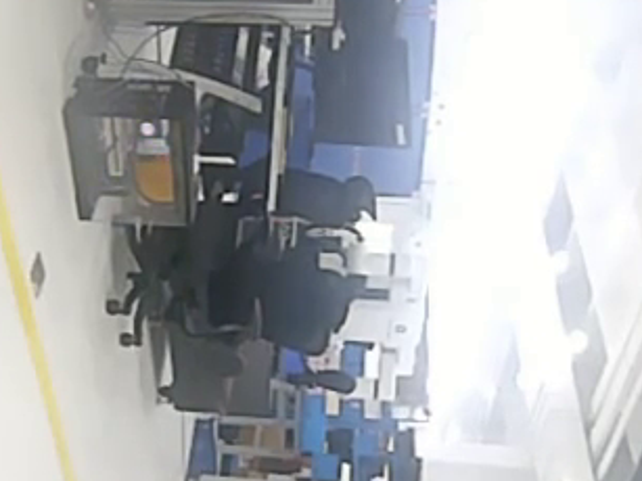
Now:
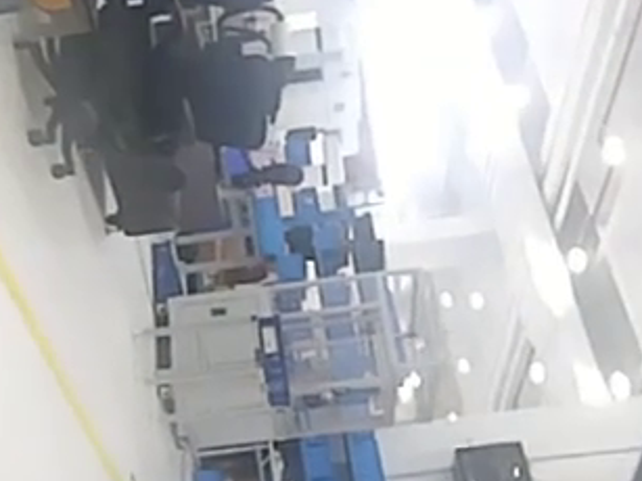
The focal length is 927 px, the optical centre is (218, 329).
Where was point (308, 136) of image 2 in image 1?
[366, 349]
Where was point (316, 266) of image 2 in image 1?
[351, 471]
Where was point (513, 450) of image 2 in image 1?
out of view
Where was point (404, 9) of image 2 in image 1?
[480, 243]
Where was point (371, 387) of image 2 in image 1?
out of view
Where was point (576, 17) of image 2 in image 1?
out of view
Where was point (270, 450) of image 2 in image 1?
out of view
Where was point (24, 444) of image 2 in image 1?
out of view
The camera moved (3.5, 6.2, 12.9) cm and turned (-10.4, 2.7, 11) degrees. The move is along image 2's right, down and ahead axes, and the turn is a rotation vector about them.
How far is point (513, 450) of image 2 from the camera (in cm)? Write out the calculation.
Same point in image 1: out of view, so can't triangulate
Depth by eye: about 652.4 cm
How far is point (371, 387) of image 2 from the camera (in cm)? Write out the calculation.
Same point in image 1: out of view, so can't triangulate
Depth by eye: about 671.8 cm
